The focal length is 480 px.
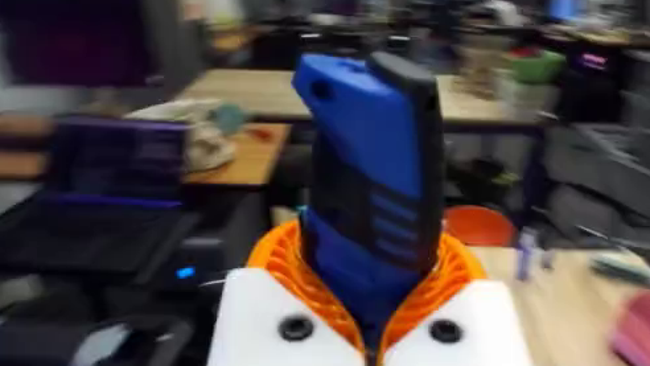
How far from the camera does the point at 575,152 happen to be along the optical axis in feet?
9.455

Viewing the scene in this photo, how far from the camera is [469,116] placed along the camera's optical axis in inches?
80.68

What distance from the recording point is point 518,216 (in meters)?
2.286

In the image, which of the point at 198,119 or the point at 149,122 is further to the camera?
the point at 198,119

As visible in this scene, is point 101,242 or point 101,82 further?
point 101,82

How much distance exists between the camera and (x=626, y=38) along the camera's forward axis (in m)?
3.488

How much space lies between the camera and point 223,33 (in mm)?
3790

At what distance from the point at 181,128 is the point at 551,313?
789mm

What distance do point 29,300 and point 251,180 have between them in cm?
124.1

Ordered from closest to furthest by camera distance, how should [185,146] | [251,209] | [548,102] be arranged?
[185,146], [251,209], [548,102]

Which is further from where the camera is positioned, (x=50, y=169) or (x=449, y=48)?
(x=449, y=48)

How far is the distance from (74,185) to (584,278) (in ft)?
3.325

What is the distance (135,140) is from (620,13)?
13.172 ft

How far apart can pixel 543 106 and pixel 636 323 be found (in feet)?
4.999

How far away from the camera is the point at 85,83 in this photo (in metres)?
1.778

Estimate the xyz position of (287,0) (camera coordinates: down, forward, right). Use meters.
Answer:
(-1.550, 4.169, -0.314)

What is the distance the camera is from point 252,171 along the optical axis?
4.621ft

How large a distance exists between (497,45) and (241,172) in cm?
153.9

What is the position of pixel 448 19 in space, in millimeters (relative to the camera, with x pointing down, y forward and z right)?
(-1491, 4349, 1124)

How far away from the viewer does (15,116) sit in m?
1.963

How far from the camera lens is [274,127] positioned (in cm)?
175.9

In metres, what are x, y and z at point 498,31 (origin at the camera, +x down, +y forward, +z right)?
(-0.730, 2.276, 0.833)

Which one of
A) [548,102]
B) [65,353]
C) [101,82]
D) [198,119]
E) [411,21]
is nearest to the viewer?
[65,353]
